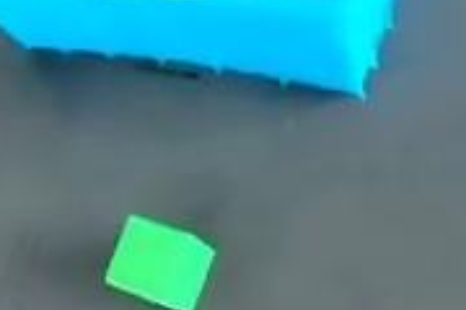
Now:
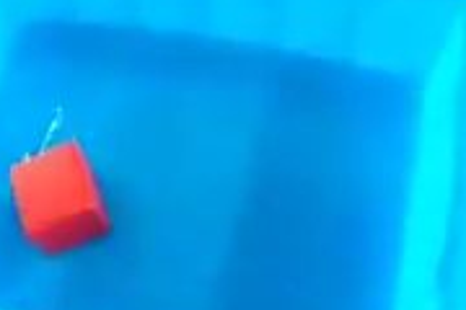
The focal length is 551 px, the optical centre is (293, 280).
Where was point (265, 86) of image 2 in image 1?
out of view
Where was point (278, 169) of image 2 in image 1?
out of view
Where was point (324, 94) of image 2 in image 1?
out of view
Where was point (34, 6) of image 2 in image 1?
out of view
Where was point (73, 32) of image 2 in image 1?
out of view
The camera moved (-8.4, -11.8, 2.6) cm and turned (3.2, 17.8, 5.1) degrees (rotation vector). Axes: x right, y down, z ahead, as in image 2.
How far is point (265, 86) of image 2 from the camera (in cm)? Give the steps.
In image 1: out of view, so can't triangulate
Depth ≈ 23.8 cm
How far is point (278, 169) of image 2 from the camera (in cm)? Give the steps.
In image 1: out of view, so can't triangulate
Depth ≈ 23.0 cm
